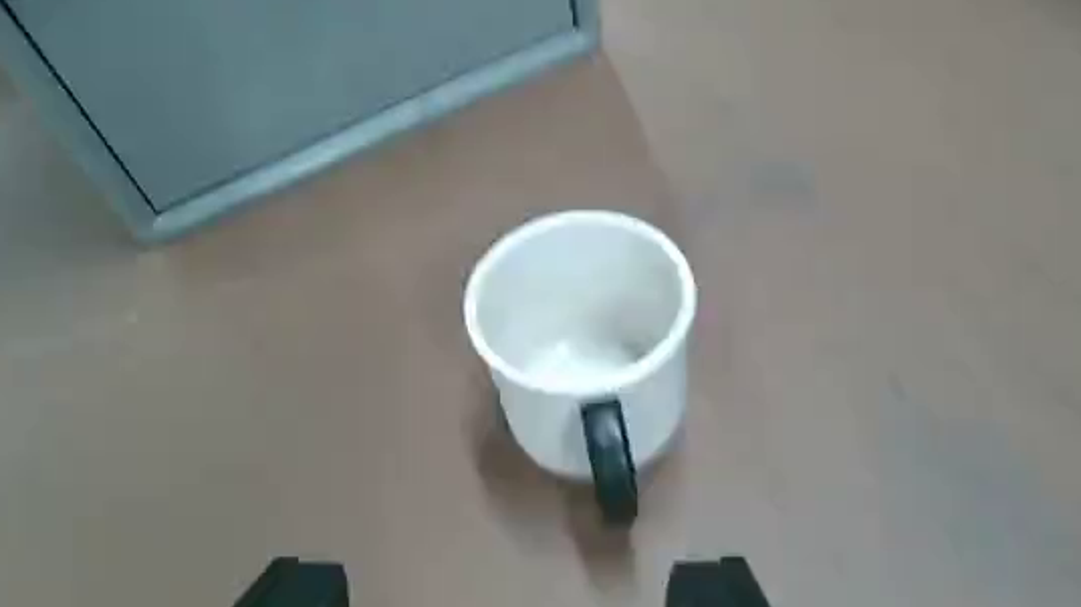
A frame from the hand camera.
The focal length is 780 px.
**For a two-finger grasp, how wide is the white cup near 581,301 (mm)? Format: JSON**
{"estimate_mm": 88}

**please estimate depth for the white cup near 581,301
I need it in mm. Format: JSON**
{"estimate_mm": 378}

